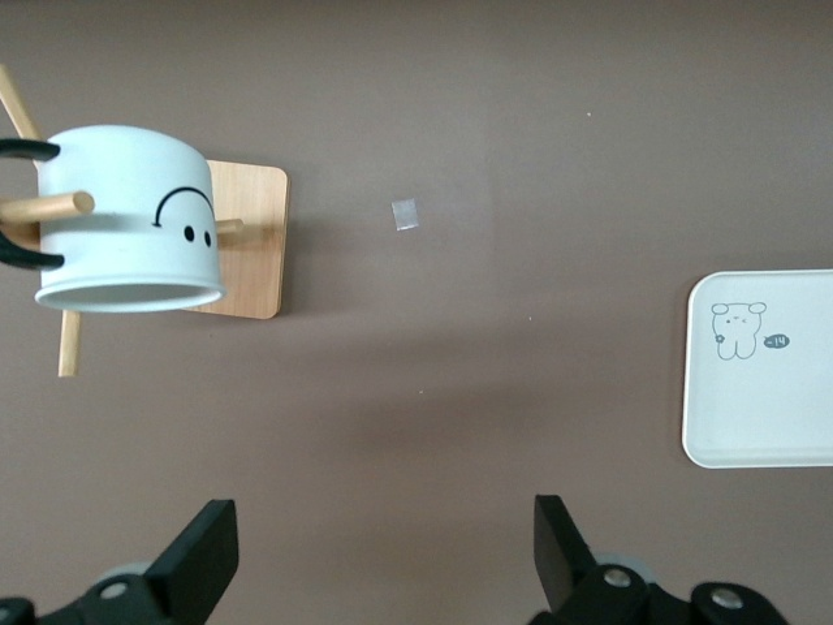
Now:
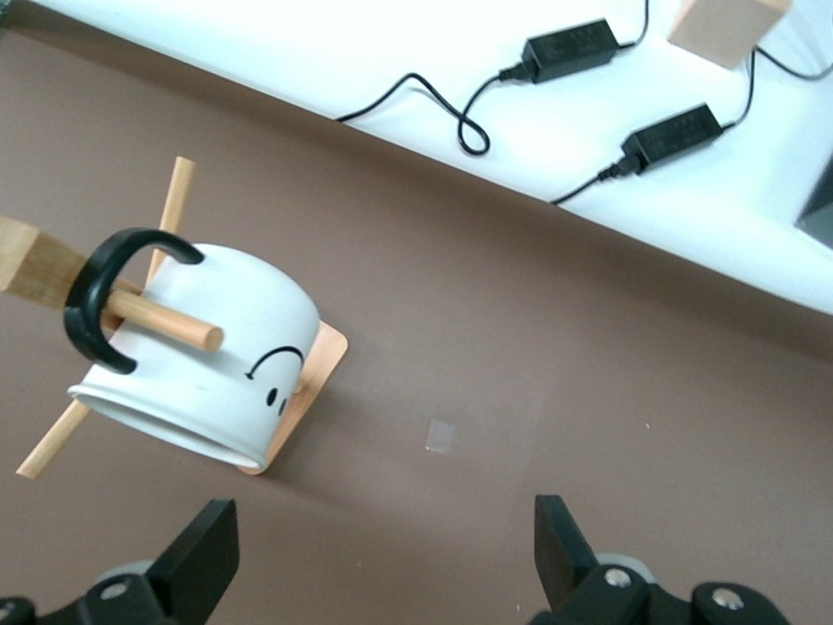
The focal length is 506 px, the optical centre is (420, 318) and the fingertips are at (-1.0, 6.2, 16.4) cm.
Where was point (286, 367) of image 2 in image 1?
[187, 205]
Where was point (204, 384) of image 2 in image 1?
[123, 246]
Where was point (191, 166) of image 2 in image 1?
[5, 74]
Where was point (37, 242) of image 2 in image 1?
out of view
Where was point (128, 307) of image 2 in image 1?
[13, 213]
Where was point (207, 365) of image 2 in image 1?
[116, 231]
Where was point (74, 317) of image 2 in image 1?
out of view
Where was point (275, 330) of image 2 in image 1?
[157, 178]
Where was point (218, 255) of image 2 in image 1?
[71, 139]
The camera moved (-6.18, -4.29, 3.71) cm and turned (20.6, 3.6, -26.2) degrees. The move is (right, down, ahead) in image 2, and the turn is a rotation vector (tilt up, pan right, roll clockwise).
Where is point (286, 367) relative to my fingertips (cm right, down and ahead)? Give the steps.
Same point in image 1: (187, 205)
Lens distortion: small
Corrected for the turn = (187, 205) rotated by (-20.6, -3.6, 26.2) degrees = (194, 286)
Parallax in x = 194 − 286 = -92 px
Pixels from centre = 194 − 420 = -226 px
Depth = (focal length × move right − pixels from centre × move ahead) ÷ parallax = (506 × (-6.18) − (-226) × 3.71) ÷ (-92) = (-3127.08 − (-838.46)) ÷ (-92) = -2288.62 ÷ (-92) = 24.9 cm
Right of the camera = (x − centre x) × depth ÷ focal length = (286 − 420) × 24.9 ÷ 506 = -6.6 cm
Down from the camera = (y − centre y) × depth ÷ focal length = (367 − 318) × 24.9 ÷ 506 = 2.4 cm
Offset = (right, down, depth) − fingertips = (-6.6, 2.4, 24.9) − (-1.0, 6.2, 16.4) = (-5.6, -3.8, 8.5) cm
If I closed now, would that point be between the fingertips? no
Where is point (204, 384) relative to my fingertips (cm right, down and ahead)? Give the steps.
Same point in image 1: (123, 246)
Lens distortion: small
Corrected for the turn = (123, 246) rotated by (-20.6, -3.6, 26.2) degrees = (113, 291)
Parallax in y = 291 − 384 = -93 px
Pixels from centre = 291 − 318 = -27 px
Depth = (focal length × move down − pixels from centre × move ahead) ÷ parallax = (506 × (-4.29) − (-27) × 3.71) ÷ (-93) = (-2170.74 − (-100.17)) ÷ (-93) = -2070.57 ÷ (-93) = 22.3 cm
Right of the camera = (x − centre x) × depth ÷ focal length = (204 − 420) × 22.3 ÷ 506 = -9.5 cm
Down from the camera = (y − centre y) × depth ÷ focal length = (384 − 318) × 22.3 ÷ 506 = 2.9 cm
Offset = (right, down, depth) − fingertips = (-9.5, 2.9, 22.3) − (-1.0, 6.2, 16.4) = (-8.5, -3.3, 5.9) cm
If I closed now, would that point be between the fingertips? no
